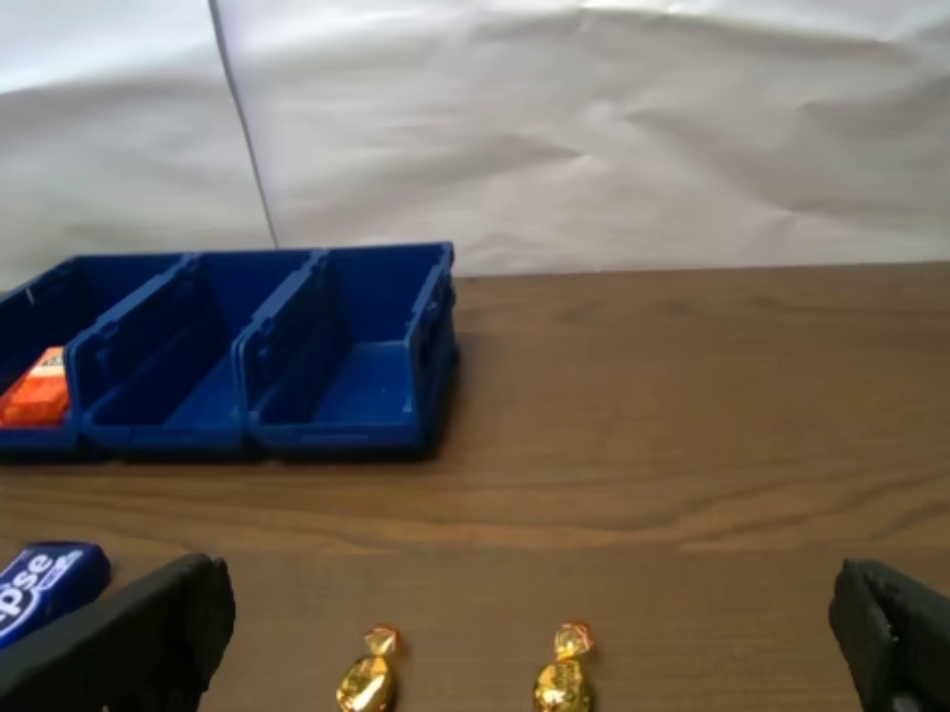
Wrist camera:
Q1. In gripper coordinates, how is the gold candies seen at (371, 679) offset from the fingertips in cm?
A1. left by 7.0 cm / down by 16.2 cm / forward by 9.4 cm

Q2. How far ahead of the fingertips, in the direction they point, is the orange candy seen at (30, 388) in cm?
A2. 26.2 cm

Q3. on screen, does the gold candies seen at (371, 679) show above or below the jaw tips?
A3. below

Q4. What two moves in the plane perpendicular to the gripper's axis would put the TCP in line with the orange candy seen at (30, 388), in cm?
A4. left by 31.9 cm / down by 12.9 cm

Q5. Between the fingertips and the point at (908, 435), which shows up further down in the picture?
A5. the fingertips

